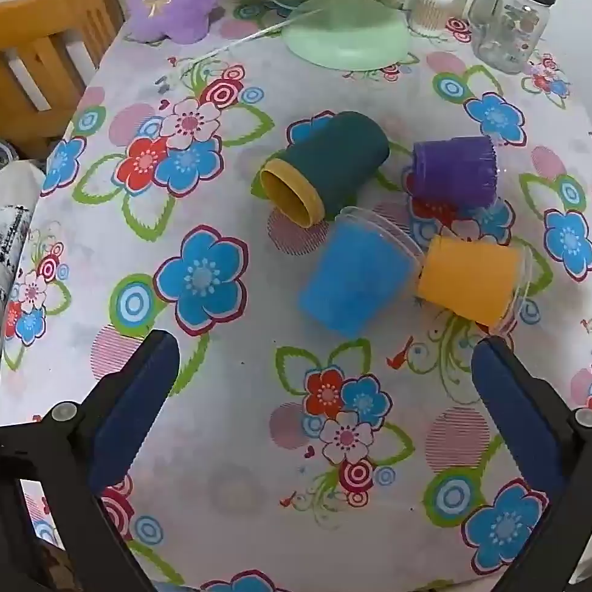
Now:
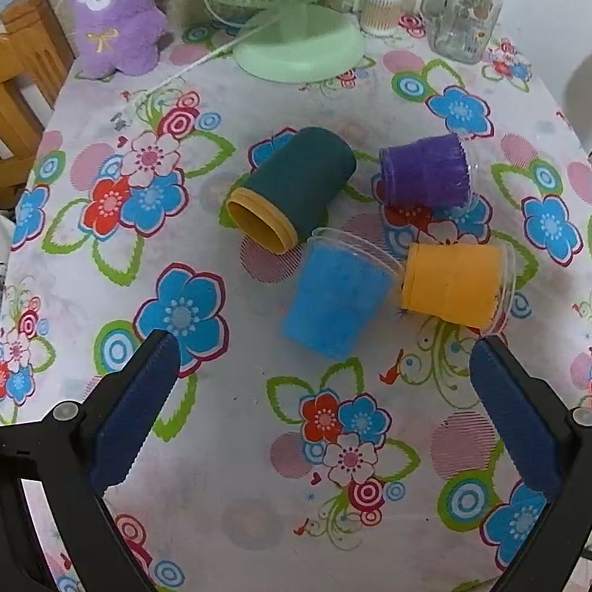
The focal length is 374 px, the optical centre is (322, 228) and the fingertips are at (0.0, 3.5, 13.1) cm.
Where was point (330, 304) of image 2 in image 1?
[348, 283]
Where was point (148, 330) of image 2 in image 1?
[167, 289]
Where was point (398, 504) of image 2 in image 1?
[386, 490]
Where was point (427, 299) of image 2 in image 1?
[443, 291]
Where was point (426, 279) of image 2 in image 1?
[445, 272]
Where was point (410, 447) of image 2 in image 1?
[406, 434]
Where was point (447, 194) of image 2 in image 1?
[474, 194]
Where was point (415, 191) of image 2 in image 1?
[443, 187]
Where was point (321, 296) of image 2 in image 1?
[340, 274]
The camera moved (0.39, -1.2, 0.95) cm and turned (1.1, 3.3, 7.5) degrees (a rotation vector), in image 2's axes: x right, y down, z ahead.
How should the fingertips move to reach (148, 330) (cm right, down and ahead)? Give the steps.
Same point in image 1: (167, 289)
Lens distortion: too large to triangulate
Estimated depth ≈ 28.5 cm
Right of the camera ≈ -14.8 cm
Down from the camera ≈ 8.7 cm
Offset = (right, down, depth) - fingertips = (-14.8, 8.7, 28.5) - (0.0, 3.5, 13.1) = (-14.8, 5.2, 15.4) cm
If I closed now, would that point be between the fingertips? no
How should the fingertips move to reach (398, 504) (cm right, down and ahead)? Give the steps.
Same point in image 1: (386, 490)
Lens distortion: too large to triangulate
Estimated depth ≈ 22.7 cm
Right of the camera ≈ 5.9 cm
Down from the camera ≈ 21.4 cm
Offset = (right, down, depth) - fingertips = (5.9, 21.4, 22.7) - (0.0, 3.5, 13.1) = (5.9, 17.9, 9.6) cm
If I closed now, would that point be between the fingertips? no
